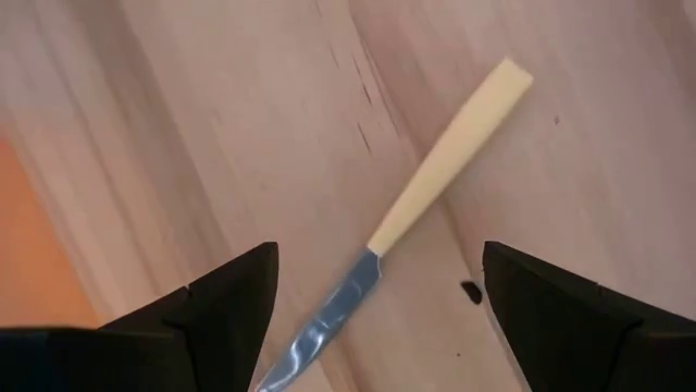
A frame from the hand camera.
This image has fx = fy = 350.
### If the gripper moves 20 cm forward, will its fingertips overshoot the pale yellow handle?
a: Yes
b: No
a

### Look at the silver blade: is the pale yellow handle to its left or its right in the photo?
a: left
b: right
b

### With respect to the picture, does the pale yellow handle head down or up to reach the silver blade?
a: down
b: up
a

